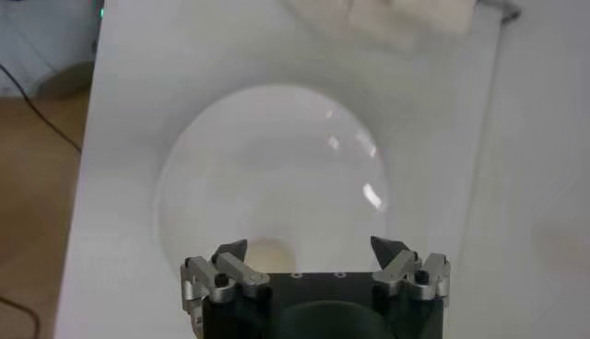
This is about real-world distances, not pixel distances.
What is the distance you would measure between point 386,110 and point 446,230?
240mm

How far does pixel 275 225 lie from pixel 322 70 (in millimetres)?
224

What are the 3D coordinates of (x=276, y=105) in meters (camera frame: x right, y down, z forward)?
(-0.027, -0.088, 0.384)

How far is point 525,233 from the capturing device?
17.79 inches

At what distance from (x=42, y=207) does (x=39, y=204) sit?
13mm

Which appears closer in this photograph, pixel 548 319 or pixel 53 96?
pixel 548 319

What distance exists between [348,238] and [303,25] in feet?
1.00

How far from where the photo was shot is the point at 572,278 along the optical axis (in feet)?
1.29

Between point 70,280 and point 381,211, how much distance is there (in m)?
0.40

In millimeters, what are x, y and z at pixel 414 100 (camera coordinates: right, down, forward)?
(186, -118, 480)

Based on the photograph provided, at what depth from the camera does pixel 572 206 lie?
1.324 feet

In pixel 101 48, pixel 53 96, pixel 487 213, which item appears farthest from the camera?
pixel 53 96

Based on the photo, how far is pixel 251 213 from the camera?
1.318 ft

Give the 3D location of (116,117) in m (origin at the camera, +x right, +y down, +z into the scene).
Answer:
(-0.207, -0.066, 0.346)

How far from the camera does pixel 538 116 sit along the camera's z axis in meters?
0.46

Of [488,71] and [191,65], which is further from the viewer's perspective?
[488,71]

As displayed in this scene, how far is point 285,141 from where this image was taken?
0.41 m

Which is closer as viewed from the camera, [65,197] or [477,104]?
[477,104]

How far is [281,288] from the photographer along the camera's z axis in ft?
0.50

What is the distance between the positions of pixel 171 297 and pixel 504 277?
1.613 ft

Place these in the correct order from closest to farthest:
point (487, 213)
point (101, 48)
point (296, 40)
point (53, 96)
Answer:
1. point (101, 48)
2. point (296, 40)
3. point (487, 213)
4. point (53, 96)

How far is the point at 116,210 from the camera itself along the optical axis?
1.159 feet

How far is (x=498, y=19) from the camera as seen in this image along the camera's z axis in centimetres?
52.4
